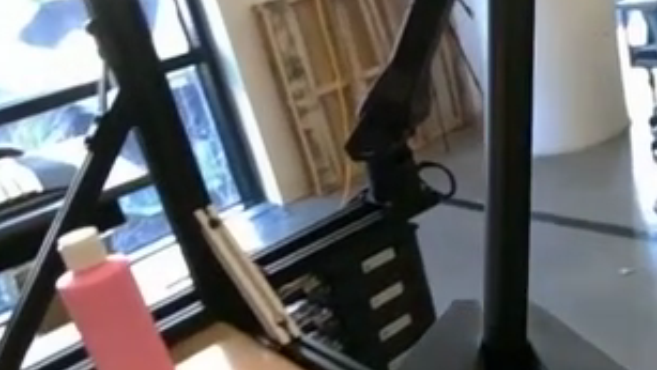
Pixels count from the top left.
The spot at column 236, row 24 and the thin dark brush handle @ column 506, row 140: which is further from the camera?
the spot at column 236, row 24
What is the distance between the thin dark brush handle @ column 506, row 140 and the spot at column 638, row 142, measured point to point?
3.55 m
the depth at the spot at column 454, row 219?
3.05 m
